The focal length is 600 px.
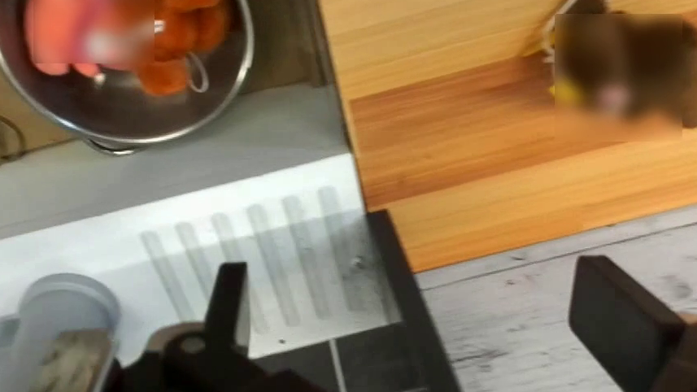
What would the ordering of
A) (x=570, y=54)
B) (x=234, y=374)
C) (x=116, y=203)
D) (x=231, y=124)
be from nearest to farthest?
(x=234, y=374) < (x=570, y=54) < (x=116, y=203) < (x=231, y=124)

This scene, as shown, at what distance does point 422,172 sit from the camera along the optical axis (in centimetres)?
29.5

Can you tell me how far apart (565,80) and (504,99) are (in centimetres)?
3.7

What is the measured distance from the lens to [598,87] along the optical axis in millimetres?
239

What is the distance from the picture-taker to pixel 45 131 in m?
0.347

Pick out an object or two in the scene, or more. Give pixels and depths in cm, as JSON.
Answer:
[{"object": "pot", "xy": [112, 106], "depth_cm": 31.1}, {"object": "plush toys", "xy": [189, 17], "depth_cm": 28.2}]

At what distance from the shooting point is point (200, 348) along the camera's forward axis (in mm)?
108

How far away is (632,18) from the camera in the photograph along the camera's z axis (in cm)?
26.3

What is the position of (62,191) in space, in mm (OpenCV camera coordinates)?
(-151, -2, 307)

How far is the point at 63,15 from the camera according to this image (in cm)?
28.5

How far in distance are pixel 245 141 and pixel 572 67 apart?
16.1 cm

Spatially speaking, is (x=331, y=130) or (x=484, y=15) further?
(x=331, y=130)

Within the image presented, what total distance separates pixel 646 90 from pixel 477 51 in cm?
6.9

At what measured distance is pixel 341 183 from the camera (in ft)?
0.956

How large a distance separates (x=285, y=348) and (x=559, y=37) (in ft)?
0.703

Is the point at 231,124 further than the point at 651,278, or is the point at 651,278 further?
the point at 231,124

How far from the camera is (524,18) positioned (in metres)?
0.262

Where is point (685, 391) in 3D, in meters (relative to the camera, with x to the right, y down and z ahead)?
(0.049, 0.029, 0.090)
